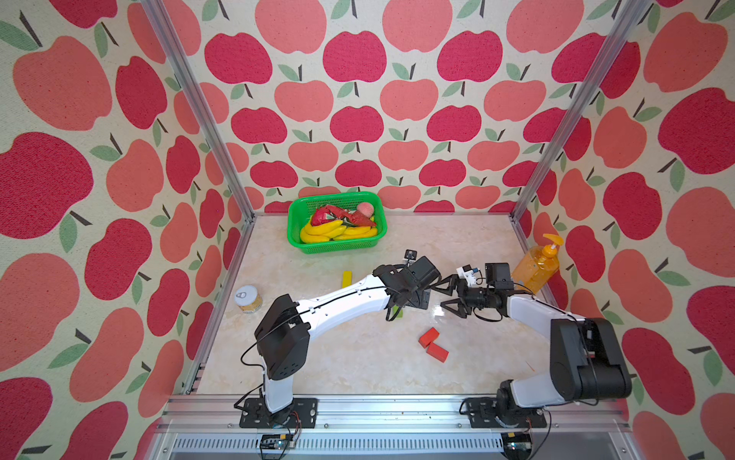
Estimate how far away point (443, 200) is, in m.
1.231
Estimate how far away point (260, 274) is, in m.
1.058
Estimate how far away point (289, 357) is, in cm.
45.2
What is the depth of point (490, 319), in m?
0.745
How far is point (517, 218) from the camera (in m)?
1.258
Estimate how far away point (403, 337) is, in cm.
89.2
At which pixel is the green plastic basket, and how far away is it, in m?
(302, 207), 1.153 m
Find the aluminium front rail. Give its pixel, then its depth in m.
(585, 432), 0.781 m
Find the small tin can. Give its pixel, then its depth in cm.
(247, 297), 91.8 cm
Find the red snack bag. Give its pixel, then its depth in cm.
(330, 214), 110.0 cm
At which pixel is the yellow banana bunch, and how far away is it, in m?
(328, 231), 1.064 m
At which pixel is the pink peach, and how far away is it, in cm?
(367, 208), 115.6 cm
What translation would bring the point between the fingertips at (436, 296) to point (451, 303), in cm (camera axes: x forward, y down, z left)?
1.3, 2.7, -5.4
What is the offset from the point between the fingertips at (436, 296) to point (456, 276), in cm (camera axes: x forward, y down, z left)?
-6.6, -6.9, -4.3
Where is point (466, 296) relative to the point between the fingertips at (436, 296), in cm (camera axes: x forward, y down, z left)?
-8.0, -1.3, -6.8
